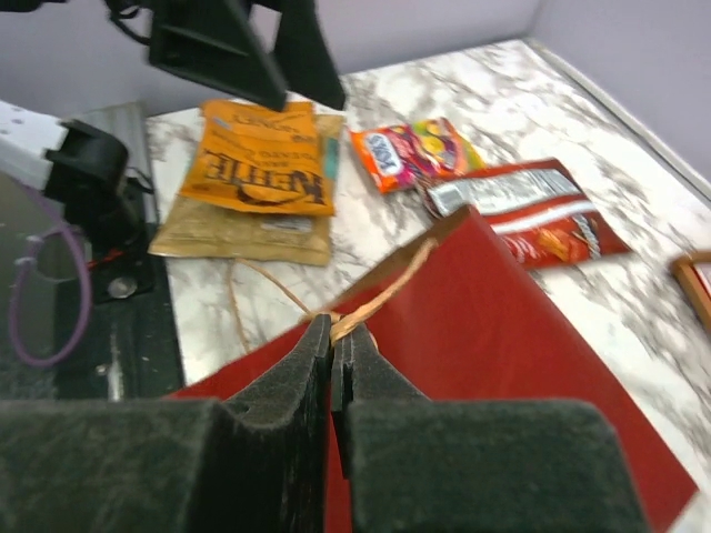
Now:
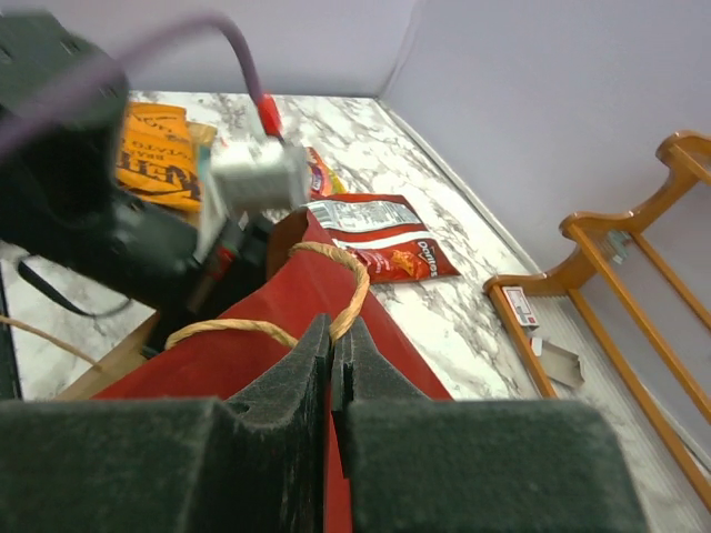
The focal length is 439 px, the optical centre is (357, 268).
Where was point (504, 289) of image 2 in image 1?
[699, 267]
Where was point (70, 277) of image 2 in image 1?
[220, 287]
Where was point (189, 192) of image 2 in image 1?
[312, 196]
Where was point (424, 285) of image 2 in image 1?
[583, 269]
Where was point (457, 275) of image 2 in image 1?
[629, 253]
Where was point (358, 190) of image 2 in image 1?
[500, 159]
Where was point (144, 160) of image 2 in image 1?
[270, 170]
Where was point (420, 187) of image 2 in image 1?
[581, 141]
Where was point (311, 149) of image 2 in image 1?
[444, 119]
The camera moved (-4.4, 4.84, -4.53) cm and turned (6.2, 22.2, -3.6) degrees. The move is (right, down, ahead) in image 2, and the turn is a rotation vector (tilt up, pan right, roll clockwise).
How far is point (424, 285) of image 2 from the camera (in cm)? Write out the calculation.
Match in image 1: (583, 269)
Lens distortion: small
Corrected for the turn = (583, 269) rotated by (-6.2, -22.2, 3.6) degrees = (395, 322)
Parallax in y = 322 - 285 = 37 px
Pixels from centre = 322 - 268 = 54 px
Depth = (focal length * move down - pixels from centre * move ahead) / parallax = (439 * 4.84 - 54 * (-4.53)) / 37 = (2124.76 - (-244.62)) / 37 = 2369.38 / 37 = 64.0 cm
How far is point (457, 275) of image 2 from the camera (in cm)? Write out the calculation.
Match in image 1: (629, 253)
Lens distortion: small
Corrected for the turn = (629, 253) rotated by (-6.2, -22.2, 3.6) degrees = (431, 310)
Parallax in y = 310 - 275 = 35 px
Pixels from centre = 310 - 268 = 42 px
Depth = (focal length * move down - pixels from centre * move ahead) / parallax = (439 * 4.84 - 42 * (-4.53)) / 35 = (2124.76 - (-190.26)) / 35 = 2315.02 / 35 = 66.1 cm
